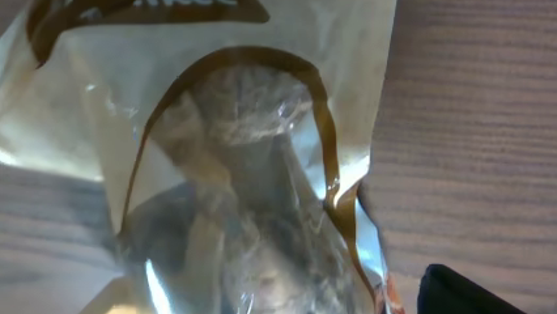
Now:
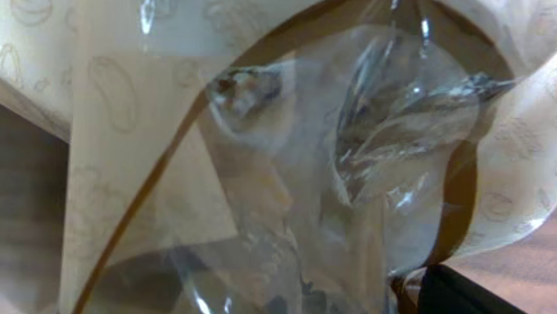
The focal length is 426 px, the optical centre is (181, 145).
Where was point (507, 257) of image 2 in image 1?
[402, 260]
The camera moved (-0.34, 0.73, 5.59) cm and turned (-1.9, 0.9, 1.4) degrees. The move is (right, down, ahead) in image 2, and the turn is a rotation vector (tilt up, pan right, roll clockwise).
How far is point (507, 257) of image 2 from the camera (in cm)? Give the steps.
In image 1: (402, 260)
Lens distortion: small
With the camera's turn undone = (402, 260) rotated by (1.9, -0.9, -1.4) degrees = (394, 239)
Shift in x = 394 - 507 = -113 px
Pixels from centre = 394 - 181 = 213 px
Depth = (focal length · move right - pixels from centre · move ahead) / shift = (426 · (-0.34) - 213 · 5.59) / (-113) = (-144.84 - 1190.67) / (-113) = -1335.51 / (-113) = 11.8 cm
